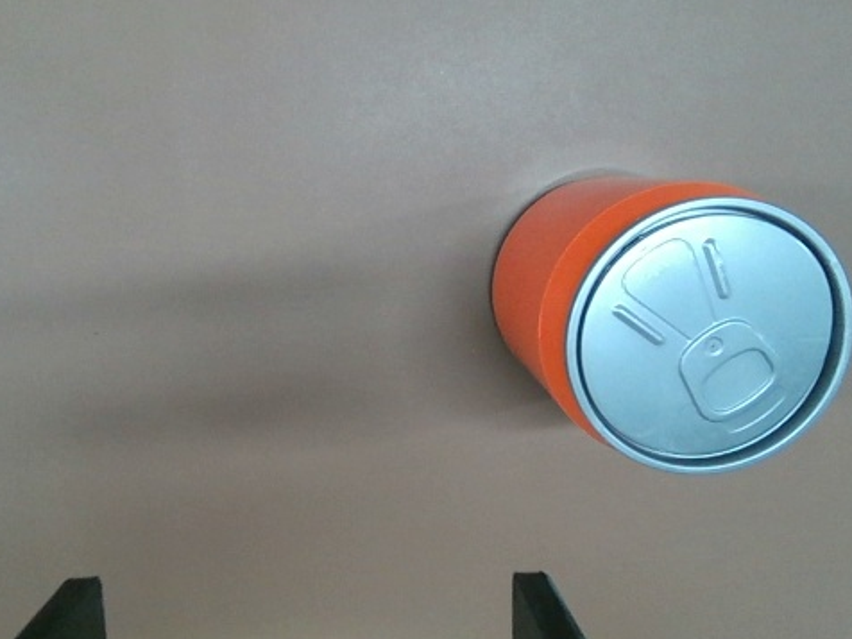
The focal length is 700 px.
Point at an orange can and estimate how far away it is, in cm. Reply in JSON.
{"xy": [679, 312], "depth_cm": 39.5}
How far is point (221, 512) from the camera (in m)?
0.65
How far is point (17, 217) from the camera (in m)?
0.59
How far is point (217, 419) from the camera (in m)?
0.63
